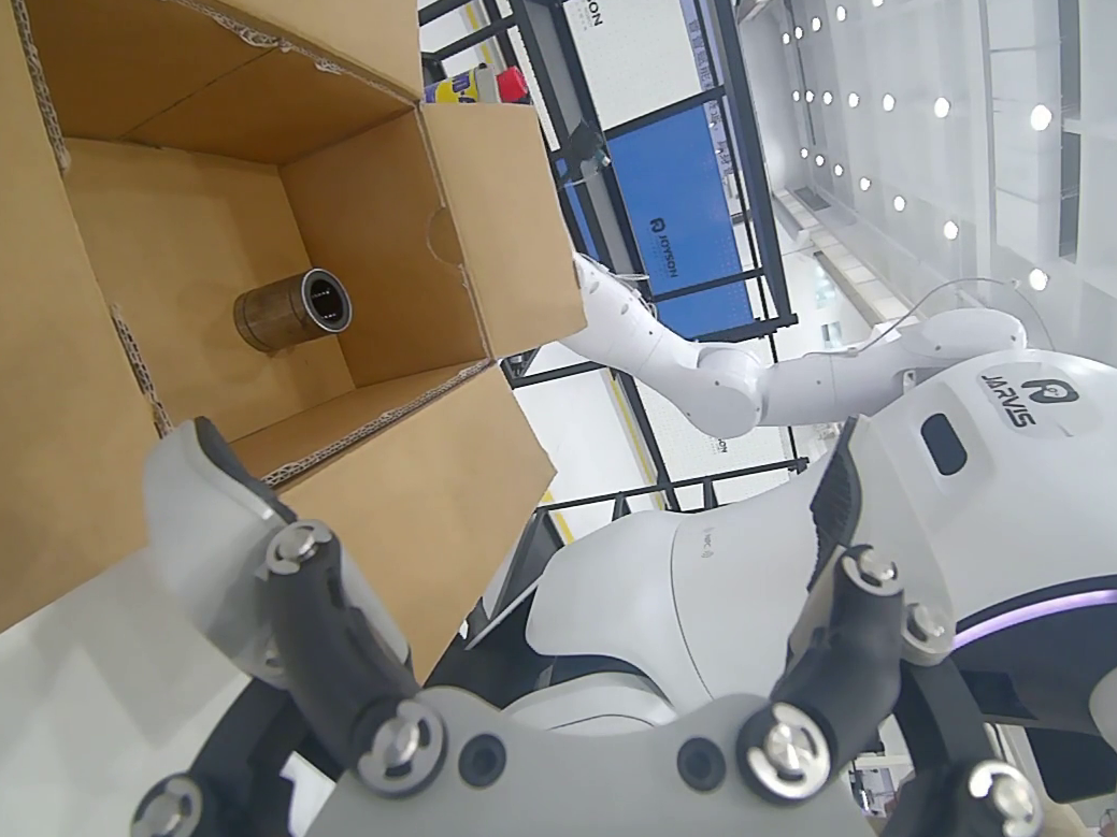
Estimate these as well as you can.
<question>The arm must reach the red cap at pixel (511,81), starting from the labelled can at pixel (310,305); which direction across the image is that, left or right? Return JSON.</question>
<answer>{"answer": "right"}</answer>
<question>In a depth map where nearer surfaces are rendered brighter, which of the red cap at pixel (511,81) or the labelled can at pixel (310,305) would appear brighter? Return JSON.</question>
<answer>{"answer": "the labelled can"}</answer>
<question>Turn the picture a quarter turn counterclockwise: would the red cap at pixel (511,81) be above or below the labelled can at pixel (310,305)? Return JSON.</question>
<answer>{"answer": "above"}</answer>
